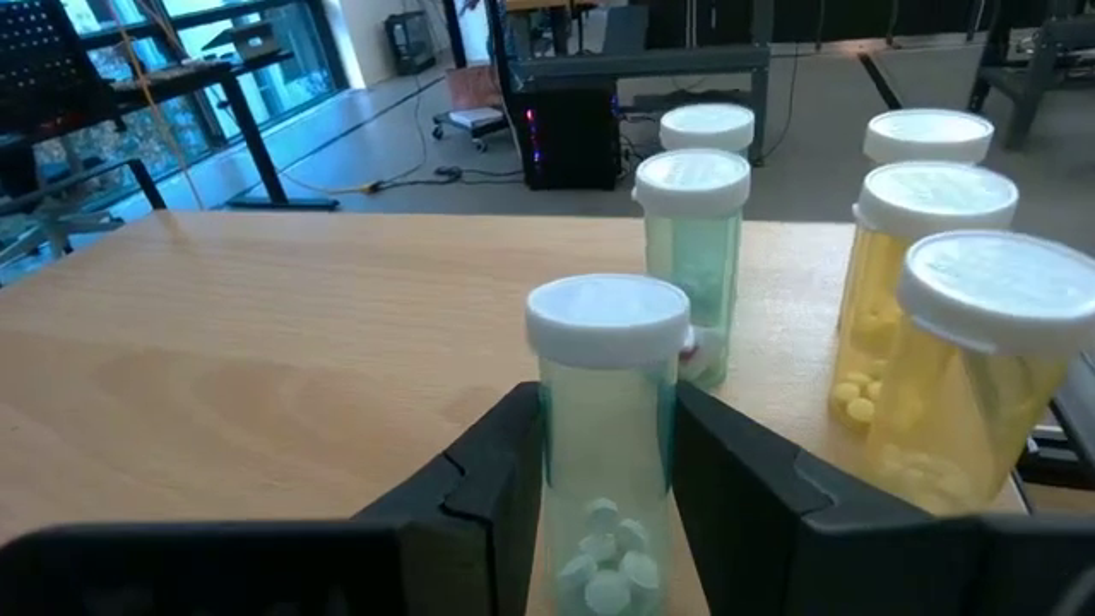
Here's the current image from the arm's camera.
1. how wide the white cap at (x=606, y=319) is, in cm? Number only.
2.6
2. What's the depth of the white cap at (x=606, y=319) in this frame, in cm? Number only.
8.9
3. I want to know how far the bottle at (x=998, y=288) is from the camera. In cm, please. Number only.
7.9
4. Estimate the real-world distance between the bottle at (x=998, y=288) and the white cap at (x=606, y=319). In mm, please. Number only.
57
